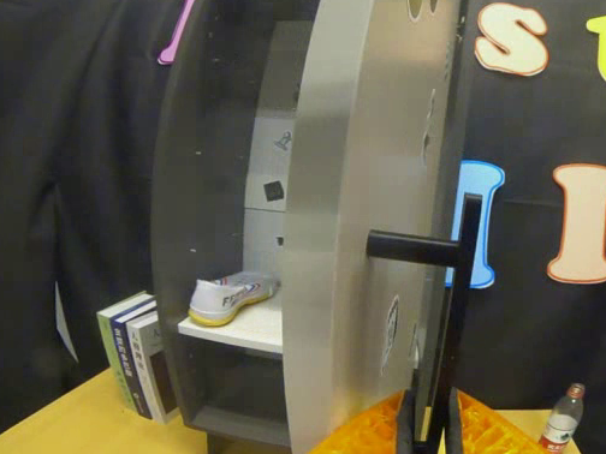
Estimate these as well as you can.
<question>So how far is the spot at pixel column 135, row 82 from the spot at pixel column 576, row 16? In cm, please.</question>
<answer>66.6 centimeters</answer>
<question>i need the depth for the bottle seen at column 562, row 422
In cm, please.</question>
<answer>29.1 centimeters</answer>
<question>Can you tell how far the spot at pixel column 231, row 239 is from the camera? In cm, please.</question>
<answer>35.5 centimeters</answer>
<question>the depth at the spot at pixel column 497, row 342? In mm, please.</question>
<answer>452 millimeters</answer>
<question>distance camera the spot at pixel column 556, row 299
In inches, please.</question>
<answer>16.5 inches</answer>
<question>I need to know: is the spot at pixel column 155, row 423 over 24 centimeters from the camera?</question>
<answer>Yes</answer>
